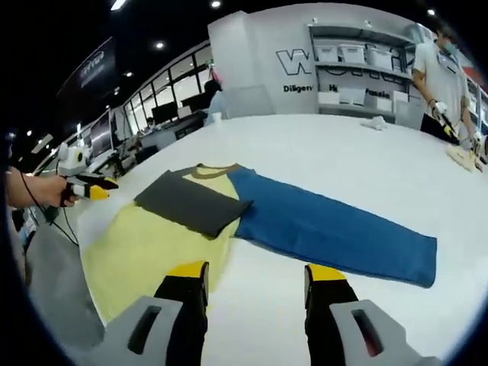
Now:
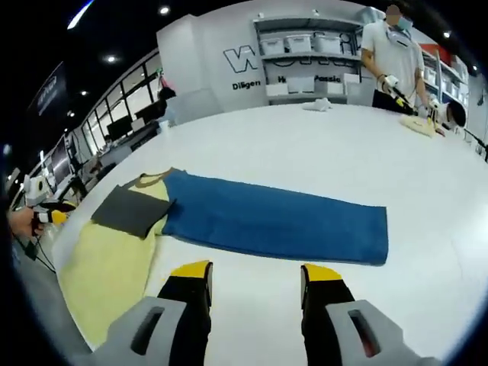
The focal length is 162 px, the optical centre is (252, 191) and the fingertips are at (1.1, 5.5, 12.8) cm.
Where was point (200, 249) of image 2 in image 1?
[282, 259]
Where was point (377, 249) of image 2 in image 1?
[427, 273]
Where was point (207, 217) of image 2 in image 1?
[286, 225]
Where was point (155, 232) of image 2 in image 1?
[229, 234]
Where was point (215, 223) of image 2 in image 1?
[298, 232]
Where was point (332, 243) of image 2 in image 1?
[391, 263]
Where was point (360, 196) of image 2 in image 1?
[413, 221]
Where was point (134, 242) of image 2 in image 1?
[196, 238]
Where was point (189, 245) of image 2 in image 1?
[269, 253]
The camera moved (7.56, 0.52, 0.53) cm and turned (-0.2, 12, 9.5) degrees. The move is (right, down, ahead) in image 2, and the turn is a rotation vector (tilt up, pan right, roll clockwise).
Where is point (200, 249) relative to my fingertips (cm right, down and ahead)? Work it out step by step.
Match in image 1: (282, 259)
Lens distortion: too large to triangulate
Depth ≈ 18.5 cm
Right of the camera ≈ -6.6 cm
Down from the camera ≈ 7.3 cm
From the fingertips = (right, down, depth) - fingertips = (-6.6, 7.3, 18.5) - (1.1, 5.5, 12.8) = (-7.7, 1.8, 5.7) cm
Would the fingertips close on that exact spot? no
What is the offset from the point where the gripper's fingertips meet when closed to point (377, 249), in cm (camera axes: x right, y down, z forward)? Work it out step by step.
Match in image 1: (427, 273)
Lens distortion: too large to triangulate
Depth ≈ 13.1 cm
Right of the camera ≈ 13.9 cm
Down from the camera ≈ 6.4 cm
From the fingertips = (right, down, depth) - fingertips = (13.9, 6.4, 13.1) - (1.1, 5.5, 12.8) = (12.8, 0.9, 0.3) cm
Would the fingertips close on that exact spot? no
